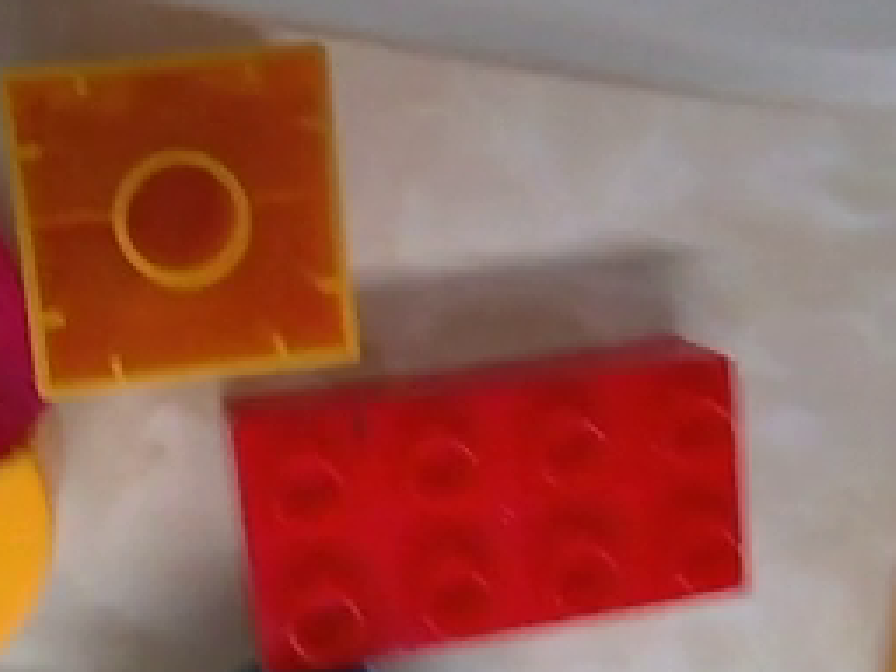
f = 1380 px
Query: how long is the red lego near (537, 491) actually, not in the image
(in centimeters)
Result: 6 centimeters
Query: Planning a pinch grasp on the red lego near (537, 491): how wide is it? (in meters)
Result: 0.03 meters
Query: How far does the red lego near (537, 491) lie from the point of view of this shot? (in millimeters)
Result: 170 millimeters
